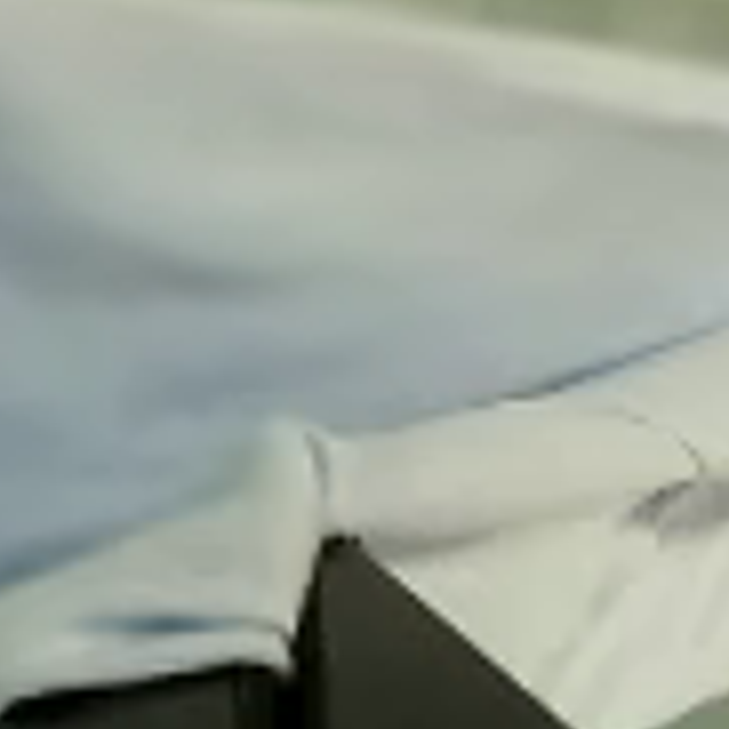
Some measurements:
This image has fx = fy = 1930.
Prompt: depth of pixel x=268, y=12
Response: roughly 26.8 cm

Prompt: How far does pixel x=132, y=468 lie from the point of view of this shot?
Response: roughly 28.0 cm

Prompt: What's the z-distance of pixel x=260, y=28 from the camera?
Response: roughly 26.7 cm

Prompt: Which one is more in the foreground, pixel x=604, y=68 or pixel x=252, y=20?
Response: pixel x=252, y=20

Prompt: From where this photo was taken, how far away is pixel x=364, y=4?
Response: roughly 28.3 cm

